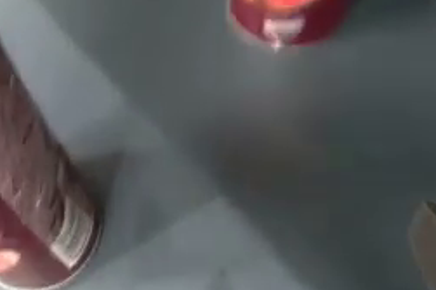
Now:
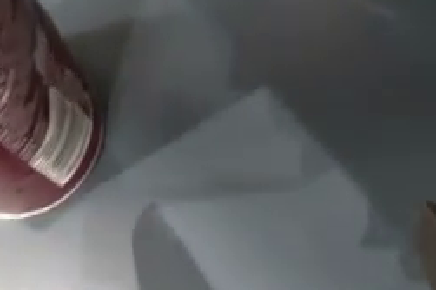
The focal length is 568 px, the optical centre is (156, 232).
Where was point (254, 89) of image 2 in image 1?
[215, 197]
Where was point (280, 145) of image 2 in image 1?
[233, 239]
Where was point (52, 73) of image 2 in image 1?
[67, 187]
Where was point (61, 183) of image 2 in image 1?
[69, 266]
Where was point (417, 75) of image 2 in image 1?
[331, 187]
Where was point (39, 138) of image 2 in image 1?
[56, 231]
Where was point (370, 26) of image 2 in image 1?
[296, 153]
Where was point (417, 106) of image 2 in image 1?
[333, 209]
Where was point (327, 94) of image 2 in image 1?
[267, 202]
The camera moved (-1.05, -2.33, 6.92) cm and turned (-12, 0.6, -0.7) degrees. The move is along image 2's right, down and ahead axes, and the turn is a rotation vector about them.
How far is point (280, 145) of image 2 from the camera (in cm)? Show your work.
Same point in image 1: (233, 239)
Lens distortion: small
Without the rotation = (233, 239) rotated by (12, -0.6, 0.7) degrees = (229, 120)
Disparity in x = 229 - 280 = -51 px
Pixels from centre = 229 - 156 = 73 px
Depth = (focal length * move right - pixels from centre * move ahead) / disparity = (568 * (-1.05) - 73 * 6.92) / (-51) = (-596.4 - 505.16) / (-51) = -1101.56 / (-51) = 21.6 cm
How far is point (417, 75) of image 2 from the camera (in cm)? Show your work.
Same point in image 1: (331, 187)
Lens distortion: small
Without the rotation = (331, 187) rotated by (12, -0.6, 0.7) degrees = (333, 66)
Disparity in x = 333 - 417 = -84 px
Pixels from centre = 333 - 156 = 177 px
Depth = (focal length * move right - pixels from centre * move ahead) / disparity = (568 * (-1.05) - 177 * 6.92) / (-84) = (-596.4 - 1224.84) / (-84) = -1821.24 / (-84) = 21.7 cm
